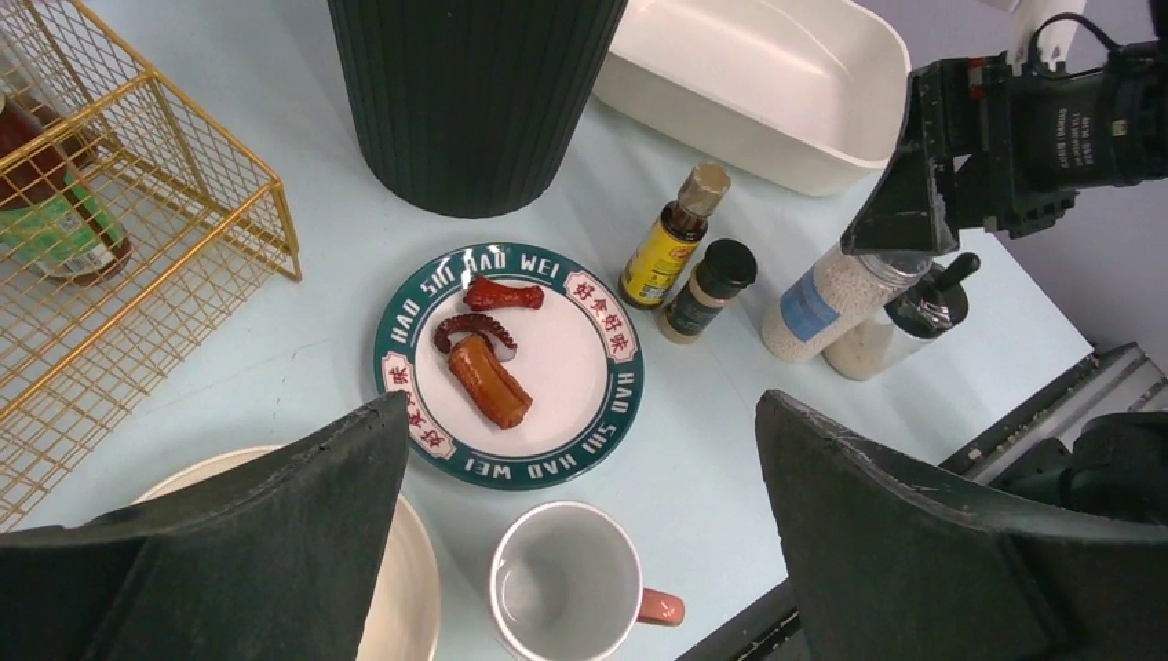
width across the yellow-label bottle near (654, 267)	4 centimetres
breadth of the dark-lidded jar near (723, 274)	3 centimetres
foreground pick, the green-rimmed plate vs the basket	the basket
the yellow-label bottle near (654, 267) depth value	46 centimetres
